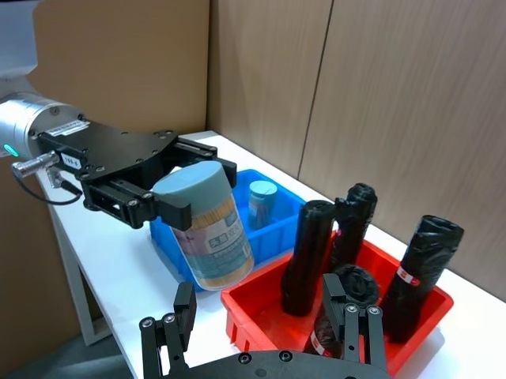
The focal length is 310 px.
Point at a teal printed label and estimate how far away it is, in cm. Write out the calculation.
Location: (217, 249)
Edge pixels: (186, 257), (245, 236)
Span in pixels = sqrt((245 - 186)^2 + (257 - 236)^2) = 63 px
Real span ≈ 4.2 cm
Distance = focal length * real span / span in pixels = 310 * 4.2 / 63 = 20.7 cm
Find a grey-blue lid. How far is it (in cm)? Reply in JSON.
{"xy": [201, 183], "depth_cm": 19.0}
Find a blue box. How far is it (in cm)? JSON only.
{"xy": [274, 238], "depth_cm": 48.9}
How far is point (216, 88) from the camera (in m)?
0.913
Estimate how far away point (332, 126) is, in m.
0.647
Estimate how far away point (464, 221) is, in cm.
50.0
